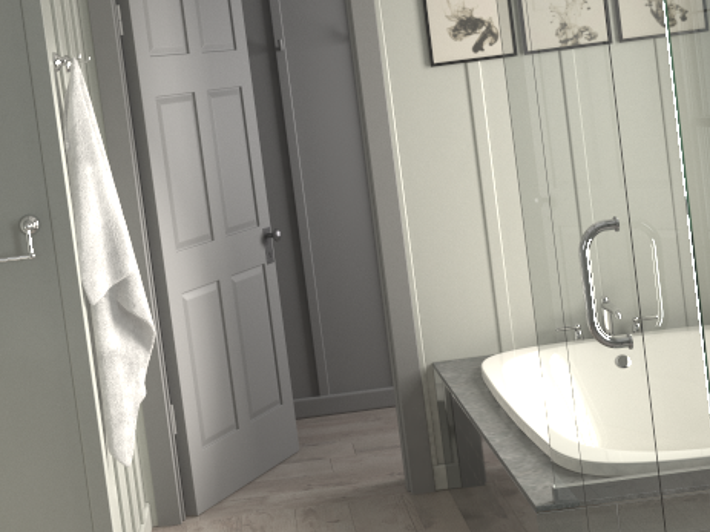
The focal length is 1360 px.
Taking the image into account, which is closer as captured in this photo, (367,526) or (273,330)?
(367,526)

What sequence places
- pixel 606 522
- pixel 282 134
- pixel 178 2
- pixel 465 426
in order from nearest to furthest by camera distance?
pixel 606 522, pixel 465 426, pixel 178 2, pixel 282 134

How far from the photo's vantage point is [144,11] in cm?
483

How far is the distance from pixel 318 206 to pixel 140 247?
4.96 feet

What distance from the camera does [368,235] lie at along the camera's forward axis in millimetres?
6193

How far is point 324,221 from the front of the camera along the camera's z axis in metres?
6.17

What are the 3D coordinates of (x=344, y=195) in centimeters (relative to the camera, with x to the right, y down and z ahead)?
(-5, -32, 616)

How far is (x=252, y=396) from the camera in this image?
212 inches

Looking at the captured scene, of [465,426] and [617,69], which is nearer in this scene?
[617,69]

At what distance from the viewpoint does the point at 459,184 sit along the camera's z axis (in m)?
4.88

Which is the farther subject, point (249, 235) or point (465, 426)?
point (249, 235)

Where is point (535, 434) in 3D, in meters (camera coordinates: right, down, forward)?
(0.48, 0.45, 3.77)

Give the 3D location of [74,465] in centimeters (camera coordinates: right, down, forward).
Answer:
(-80, 57, 385)

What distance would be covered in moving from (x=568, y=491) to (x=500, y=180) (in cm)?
192

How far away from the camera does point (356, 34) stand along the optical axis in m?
4.75

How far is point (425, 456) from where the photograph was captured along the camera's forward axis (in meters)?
4.97

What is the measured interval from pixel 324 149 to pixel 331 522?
6.40 ft

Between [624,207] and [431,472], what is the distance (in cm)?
279

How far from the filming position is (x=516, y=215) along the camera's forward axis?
491cm

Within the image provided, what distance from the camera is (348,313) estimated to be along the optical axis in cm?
623

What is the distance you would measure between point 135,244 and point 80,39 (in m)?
0.75

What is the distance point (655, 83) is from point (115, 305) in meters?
2.28

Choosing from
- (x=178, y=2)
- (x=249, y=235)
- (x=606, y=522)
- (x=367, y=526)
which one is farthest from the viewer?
(x=249, y=235)
